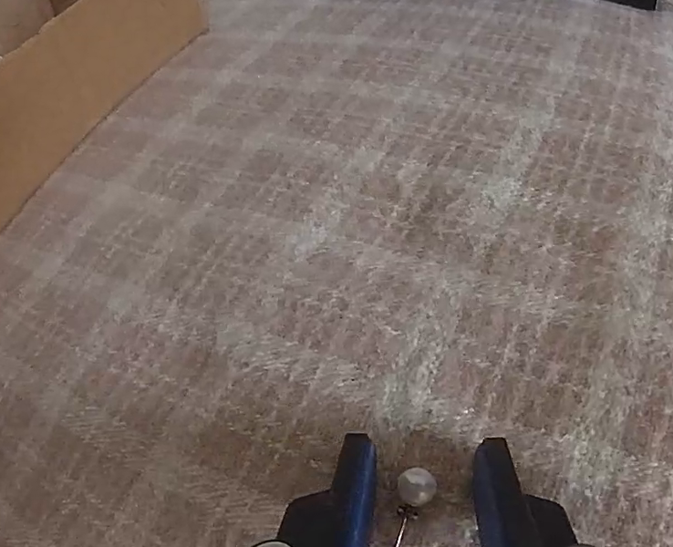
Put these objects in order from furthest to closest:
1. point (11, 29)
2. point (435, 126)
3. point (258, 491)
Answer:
point (11, 29), point (435, 126), point (258, 491)

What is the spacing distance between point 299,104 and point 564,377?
0.151 metres

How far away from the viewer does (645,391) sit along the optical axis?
11.8cm

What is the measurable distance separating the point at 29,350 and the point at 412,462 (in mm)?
130

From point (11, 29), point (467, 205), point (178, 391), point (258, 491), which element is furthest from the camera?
point (11, 29)

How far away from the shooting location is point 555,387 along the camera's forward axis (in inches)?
4.92

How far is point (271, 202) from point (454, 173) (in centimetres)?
6.1

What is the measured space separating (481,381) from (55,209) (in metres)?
0.182

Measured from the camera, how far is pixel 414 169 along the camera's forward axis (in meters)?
0.183

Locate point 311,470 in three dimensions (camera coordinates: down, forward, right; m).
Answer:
(0.046, 0.125, -0.007)

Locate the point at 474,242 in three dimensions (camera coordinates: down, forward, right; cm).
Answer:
(-0.9, 15.8, 4.0)

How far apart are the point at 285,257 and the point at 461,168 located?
6.5 cm

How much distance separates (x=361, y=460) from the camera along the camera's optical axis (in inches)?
4.10

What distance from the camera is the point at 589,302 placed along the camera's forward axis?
5.42 inches

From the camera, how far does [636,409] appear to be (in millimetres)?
116

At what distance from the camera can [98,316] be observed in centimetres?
16.9

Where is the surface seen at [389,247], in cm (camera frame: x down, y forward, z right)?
(-0.8, 16.3, 1.5)

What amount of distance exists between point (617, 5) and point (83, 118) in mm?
273

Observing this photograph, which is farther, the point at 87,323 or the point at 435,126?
the point at 435,126

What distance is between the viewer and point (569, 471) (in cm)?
11.1

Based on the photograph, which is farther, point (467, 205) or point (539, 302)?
point (467, 205)

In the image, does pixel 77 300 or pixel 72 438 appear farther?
pixel 77 300

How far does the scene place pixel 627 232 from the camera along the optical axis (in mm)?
150
